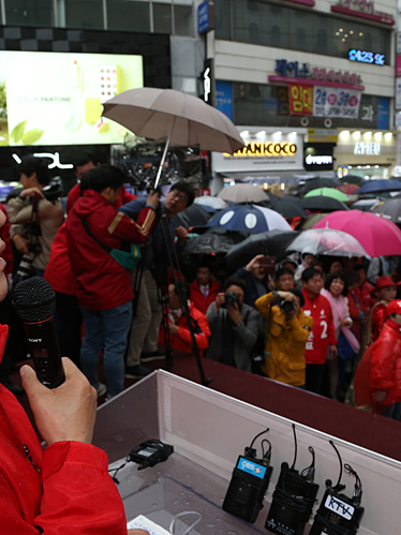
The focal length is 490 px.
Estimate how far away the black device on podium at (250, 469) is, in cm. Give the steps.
Endpoints: (268, 428), (240, 519)
True span ≈ 35.7 cm
Apparent span = √((268 - 240)² + (519 - 428)²) = 95 px
Depth = focal length × true span / apparent span = 490 × 35.7 / 95 = 184.1 cm
